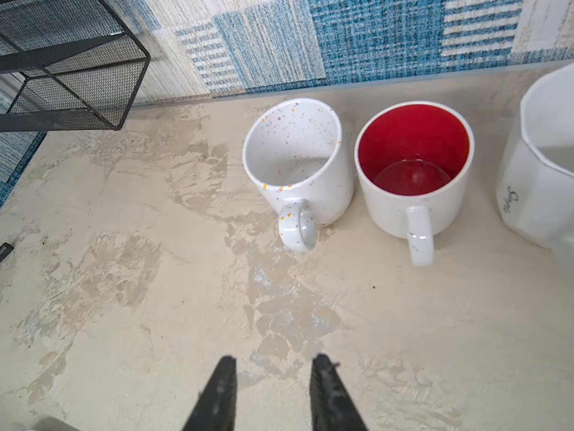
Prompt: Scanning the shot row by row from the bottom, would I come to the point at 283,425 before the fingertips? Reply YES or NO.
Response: YES.

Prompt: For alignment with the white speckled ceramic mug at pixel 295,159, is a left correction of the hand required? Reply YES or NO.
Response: NO.

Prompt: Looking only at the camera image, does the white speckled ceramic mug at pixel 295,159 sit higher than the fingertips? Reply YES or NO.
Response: YES.

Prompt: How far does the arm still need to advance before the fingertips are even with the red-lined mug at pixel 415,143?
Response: 215 millimeters.

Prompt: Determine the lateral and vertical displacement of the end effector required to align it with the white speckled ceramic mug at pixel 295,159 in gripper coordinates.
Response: Right by 28 millimeters / down by 32 millimeters.

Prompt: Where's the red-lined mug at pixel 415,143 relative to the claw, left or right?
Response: Right.

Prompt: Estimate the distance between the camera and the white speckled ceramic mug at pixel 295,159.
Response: 346 millimeters.

